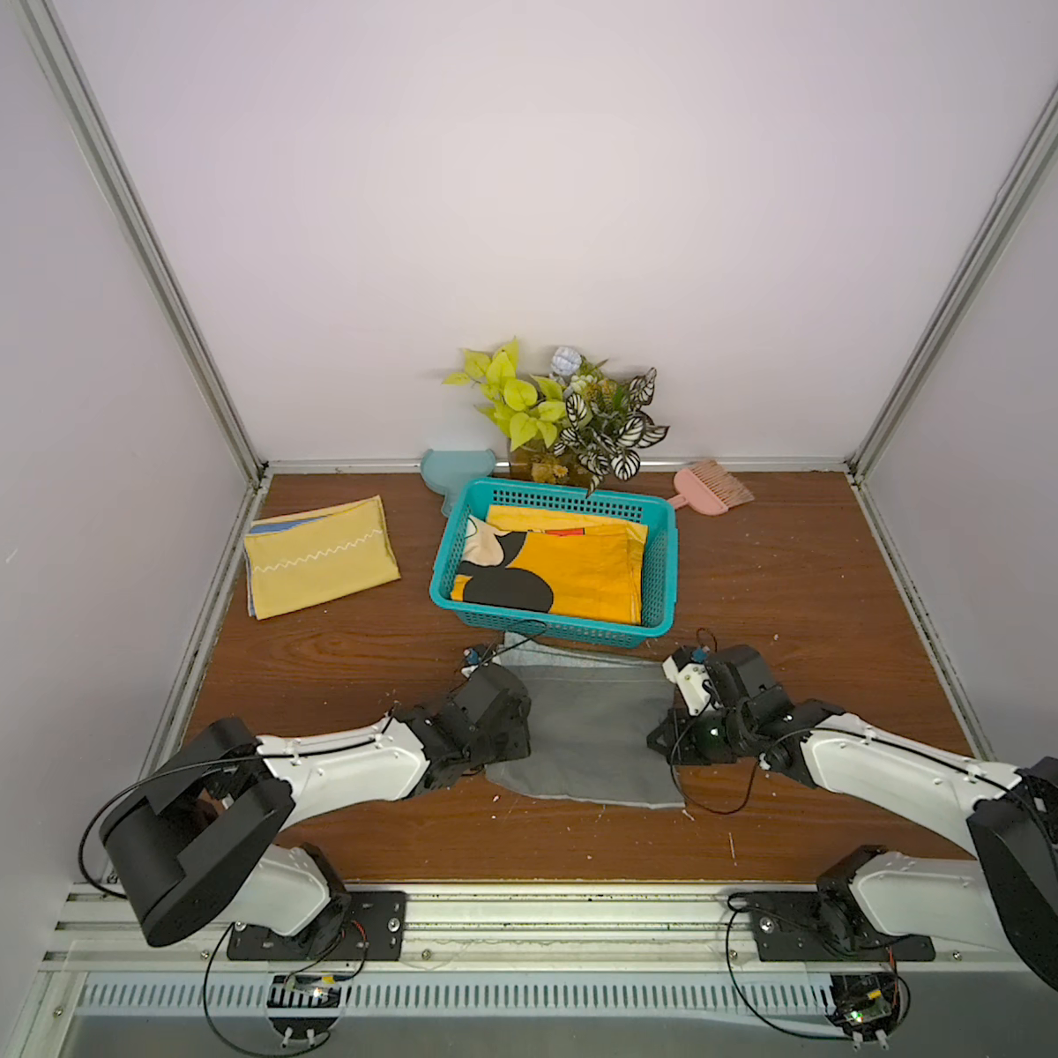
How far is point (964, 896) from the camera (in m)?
0.515
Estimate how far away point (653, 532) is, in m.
1.053
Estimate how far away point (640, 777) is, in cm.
84.9
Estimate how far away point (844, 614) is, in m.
1.036
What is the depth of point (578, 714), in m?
0.916
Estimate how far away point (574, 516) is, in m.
1.073
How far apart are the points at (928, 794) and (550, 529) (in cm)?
67.3
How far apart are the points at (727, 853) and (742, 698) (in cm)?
24.8
